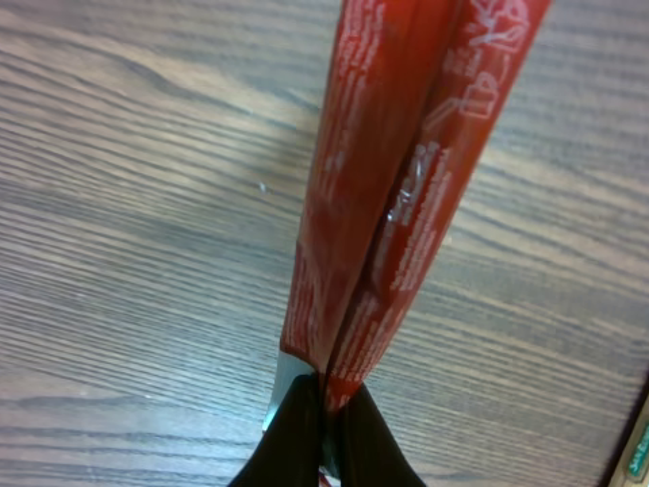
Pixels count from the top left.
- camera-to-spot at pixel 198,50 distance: 0.193 m
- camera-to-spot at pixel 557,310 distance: 0.209 m
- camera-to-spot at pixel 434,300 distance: 0.209 m
